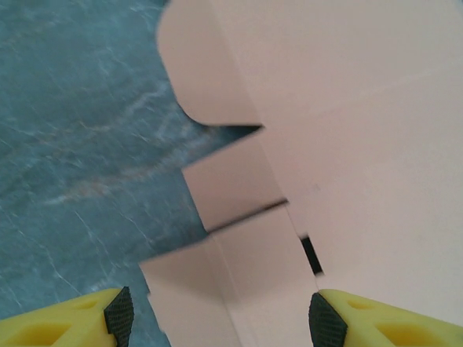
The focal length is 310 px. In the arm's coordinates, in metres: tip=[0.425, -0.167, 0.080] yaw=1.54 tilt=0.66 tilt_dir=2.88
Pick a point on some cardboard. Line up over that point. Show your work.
Cardboard: pixel (358, 85)
Where the gripper would land: (200, 281)
Error right in the image ≈ 0.095 m
Error up in the image ≈ 0.111 m
Image right, in the arm's axes = (cos(yaw), sin(yaw)) = (cos(1.54), sin(1.54)) = (0.031, 1.000)
Image up, in the arm's axes = (-sin(yaw), cos(yaw)) = (-1.000, 0.031)
Move = error right × image right + error up × image up = 0.095 × (0.031, 1.000) + 0.111 × (-1.000, 0.031) = (-0.108, 0.098) m
Target = tip + move = (0.425, -0.167) + (-0.108, 0.098) = (0.317, -0.069) m
Length of the move = √((-0.108)² + 0.098²) = 0.146 m
Lined up already (within 0.02 m)? 0.146 ≥ 0.02, so no
